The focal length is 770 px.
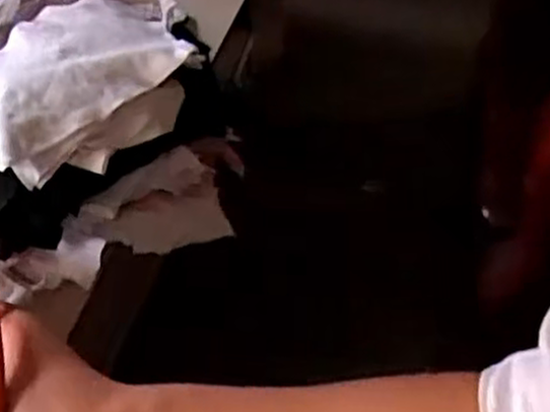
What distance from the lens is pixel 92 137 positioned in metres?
0.548

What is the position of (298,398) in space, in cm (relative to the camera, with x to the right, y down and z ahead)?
(1.0, 9.8, 41.0)

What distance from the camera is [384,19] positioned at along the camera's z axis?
156.6cm

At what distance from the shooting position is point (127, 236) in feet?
1.893

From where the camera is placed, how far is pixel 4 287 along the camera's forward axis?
0.535 meters

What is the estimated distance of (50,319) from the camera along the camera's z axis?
569 mm

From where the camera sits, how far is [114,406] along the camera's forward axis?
0.386m

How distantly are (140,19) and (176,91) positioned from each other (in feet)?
0.311

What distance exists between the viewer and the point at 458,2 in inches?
68.21

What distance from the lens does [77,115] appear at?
21.47 inches

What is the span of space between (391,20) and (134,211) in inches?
43.29

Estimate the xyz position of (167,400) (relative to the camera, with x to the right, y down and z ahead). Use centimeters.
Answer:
(-5.5, 9.8, 39.3)

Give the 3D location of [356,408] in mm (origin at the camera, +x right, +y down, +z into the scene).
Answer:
(38, 99, 398)

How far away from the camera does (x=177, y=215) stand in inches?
24.60

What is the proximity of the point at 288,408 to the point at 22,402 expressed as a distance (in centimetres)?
13.4
